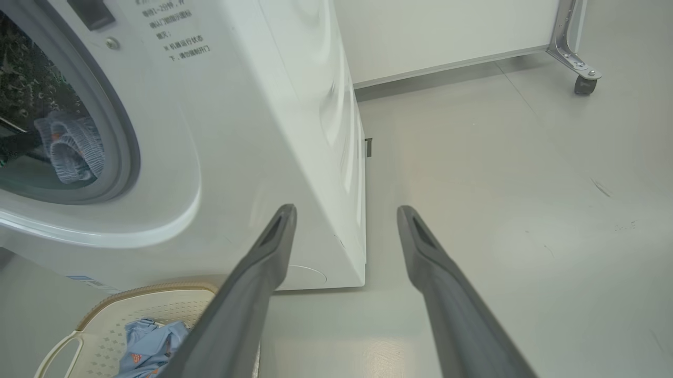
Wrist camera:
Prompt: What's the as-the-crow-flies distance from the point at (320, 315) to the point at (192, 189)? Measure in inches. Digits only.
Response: 11.5

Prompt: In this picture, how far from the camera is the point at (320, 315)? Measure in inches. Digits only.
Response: 16.7

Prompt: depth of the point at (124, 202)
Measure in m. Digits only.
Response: 0.306

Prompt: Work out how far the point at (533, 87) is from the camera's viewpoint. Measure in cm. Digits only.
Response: 67.2

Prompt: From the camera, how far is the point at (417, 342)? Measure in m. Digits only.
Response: 0.362

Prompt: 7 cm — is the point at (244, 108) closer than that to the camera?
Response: nope

